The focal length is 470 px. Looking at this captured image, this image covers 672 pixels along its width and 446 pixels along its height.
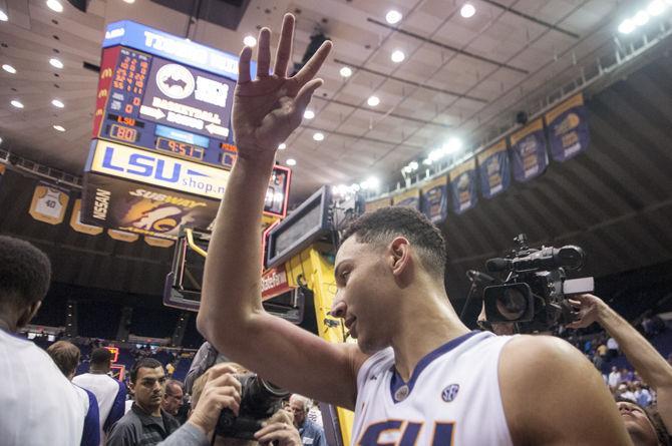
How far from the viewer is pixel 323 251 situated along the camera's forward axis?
150 inches

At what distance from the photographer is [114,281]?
21.1 meters

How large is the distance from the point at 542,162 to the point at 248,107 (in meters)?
10.1

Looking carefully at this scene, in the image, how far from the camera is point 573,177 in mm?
13891

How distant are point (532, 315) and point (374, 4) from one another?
27.9ft

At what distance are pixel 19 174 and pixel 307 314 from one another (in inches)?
518

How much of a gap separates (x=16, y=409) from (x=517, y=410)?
158 cm

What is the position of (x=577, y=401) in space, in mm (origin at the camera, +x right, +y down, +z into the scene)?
(480, 355, 935)

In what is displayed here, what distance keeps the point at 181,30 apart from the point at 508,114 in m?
8.51

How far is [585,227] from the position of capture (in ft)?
48.7

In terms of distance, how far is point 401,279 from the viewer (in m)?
1.40

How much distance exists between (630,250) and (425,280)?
15890 mm

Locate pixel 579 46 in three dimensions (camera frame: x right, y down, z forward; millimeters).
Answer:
(5308, -3853, 10266)

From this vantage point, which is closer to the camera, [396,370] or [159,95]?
[396,370]

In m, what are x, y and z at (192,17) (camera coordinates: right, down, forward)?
(-2.83, -4.04, 9.24)

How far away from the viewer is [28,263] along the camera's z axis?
1.80 m

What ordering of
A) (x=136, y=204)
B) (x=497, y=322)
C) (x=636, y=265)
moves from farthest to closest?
(x=636, y=265) > (x=136, y=204) > (x=497, y=322)

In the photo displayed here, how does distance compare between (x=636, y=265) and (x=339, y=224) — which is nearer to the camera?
(x=339, y=224)

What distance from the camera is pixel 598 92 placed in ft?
36.2

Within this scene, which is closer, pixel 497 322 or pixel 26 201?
pixel 497 322

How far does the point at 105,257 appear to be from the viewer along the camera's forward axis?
67.1 ft

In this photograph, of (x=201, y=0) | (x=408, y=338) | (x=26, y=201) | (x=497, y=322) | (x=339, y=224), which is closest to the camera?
(x=408, y=338)

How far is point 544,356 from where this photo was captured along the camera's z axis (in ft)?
3.27
